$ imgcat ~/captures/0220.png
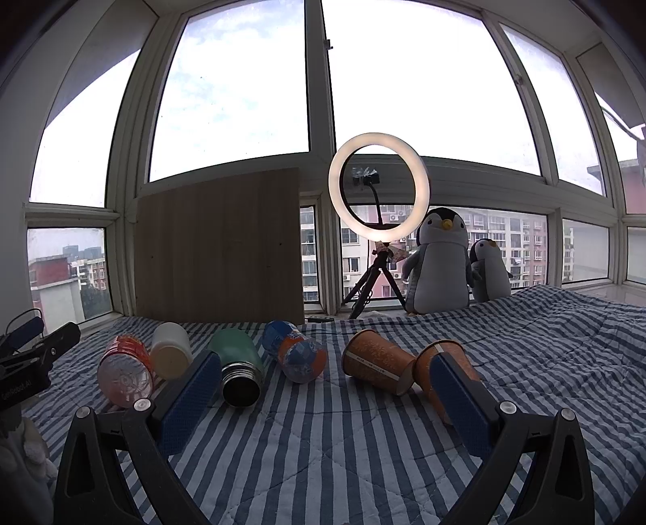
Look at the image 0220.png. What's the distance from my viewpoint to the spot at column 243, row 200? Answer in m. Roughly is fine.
0.60 m

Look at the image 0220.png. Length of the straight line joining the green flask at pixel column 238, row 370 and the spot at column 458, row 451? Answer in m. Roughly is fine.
0.25 m

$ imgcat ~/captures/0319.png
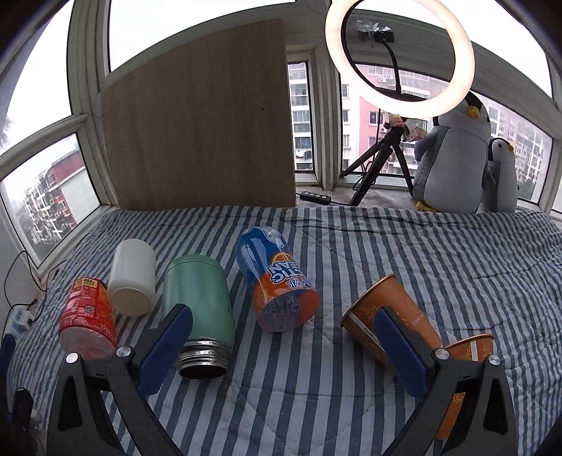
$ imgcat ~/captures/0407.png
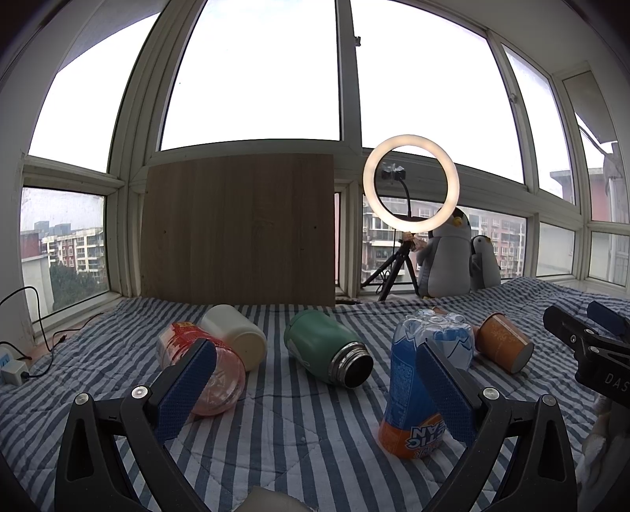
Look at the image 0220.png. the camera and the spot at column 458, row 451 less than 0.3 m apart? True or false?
True

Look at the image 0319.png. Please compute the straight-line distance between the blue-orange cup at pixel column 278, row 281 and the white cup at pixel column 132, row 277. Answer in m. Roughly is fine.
0.18 m

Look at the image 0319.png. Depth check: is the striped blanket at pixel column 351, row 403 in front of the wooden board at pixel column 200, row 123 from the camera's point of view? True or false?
True

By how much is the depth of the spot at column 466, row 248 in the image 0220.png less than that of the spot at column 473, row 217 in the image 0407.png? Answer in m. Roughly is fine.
0.18 m

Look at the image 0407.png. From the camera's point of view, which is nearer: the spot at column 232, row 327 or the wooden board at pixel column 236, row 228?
The spot at column 232, row 327

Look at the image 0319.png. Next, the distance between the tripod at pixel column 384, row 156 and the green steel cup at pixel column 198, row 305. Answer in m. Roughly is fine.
0.37 m

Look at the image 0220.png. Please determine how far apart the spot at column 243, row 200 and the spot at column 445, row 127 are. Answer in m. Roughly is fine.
0.68 m

